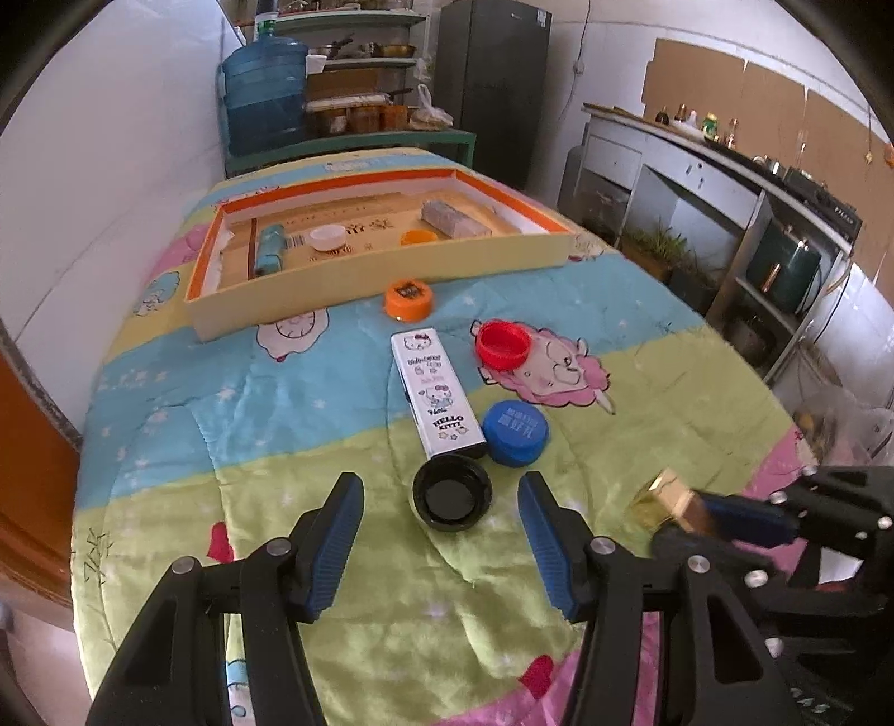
**Question:** Depth relative to the camera, the white Hello Kitty box @ x=436, y=386 vs the grey wrapped roll: closer or farther?
**Answer:** closer

**Question:** Tell me: is the white Hello Kitty box @ x=436, y=386 closer to or farther from the camera than the teal tube?
**Answer:** closer

**Question:** Does the orange lid @ x=409, y=299 have a width larger than 70 millimeters? Answer yes or no.
**Answer:** no

**Question:** Moving the teal tube horizontally to reach the white Hello Kitty box @ x=436, y=386: right or left?
**Answer:** right

